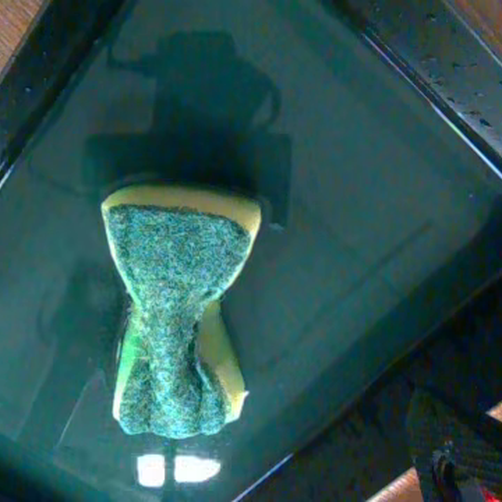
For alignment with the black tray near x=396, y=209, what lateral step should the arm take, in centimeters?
Right: 8 centimeters

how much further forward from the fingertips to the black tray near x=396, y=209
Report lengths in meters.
Roughly 0.09 meters

